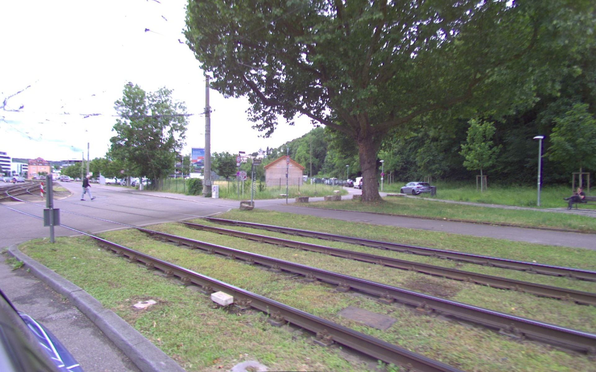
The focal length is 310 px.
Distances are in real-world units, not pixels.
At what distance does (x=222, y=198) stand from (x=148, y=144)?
78.7ft

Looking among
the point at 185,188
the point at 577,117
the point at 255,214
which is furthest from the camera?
the point at 185,188

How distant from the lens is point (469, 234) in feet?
28.8

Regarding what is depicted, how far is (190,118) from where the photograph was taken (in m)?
46.2

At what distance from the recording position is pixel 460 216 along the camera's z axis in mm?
12037

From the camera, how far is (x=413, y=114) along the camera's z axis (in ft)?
57.1

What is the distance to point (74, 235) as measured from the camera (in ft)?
24.8

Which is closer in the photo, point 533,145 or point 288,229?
point 288,229

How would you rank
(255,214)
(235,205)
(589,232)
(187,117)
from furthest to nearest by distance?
(187,117) > (235,205) > (255,214) > (589,232)

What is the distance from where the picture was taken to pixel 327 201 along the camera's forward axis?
19.9 metres

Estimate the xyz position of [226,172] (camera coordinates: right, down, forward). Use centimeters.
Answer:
(-1476, -264, 6817)

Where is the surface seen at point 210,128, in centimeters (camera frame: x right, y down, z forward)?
(-769, -509, 2866)

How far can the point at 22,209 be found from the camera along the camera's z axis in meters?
12.7

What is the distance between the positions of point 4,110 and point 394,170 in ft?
145

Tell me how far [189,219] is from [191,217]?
21 centimetres

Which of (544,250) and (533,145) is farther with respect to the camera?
(533,145)

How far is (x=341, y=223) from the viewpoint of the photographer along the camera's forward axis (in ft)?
36.7

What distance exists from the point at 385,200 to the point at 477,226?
7836 millimetres

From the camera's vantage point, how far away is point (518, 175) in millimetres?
30858

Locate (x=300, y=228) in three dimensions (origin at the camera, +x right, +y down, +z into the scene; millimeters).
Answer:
(217, 1370, 9993)

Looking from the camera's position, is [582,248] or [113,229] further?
[113,229]

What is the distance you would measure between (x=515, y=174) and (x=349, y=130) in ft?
64.5

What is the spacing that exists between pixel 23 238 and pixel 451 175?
42055mm
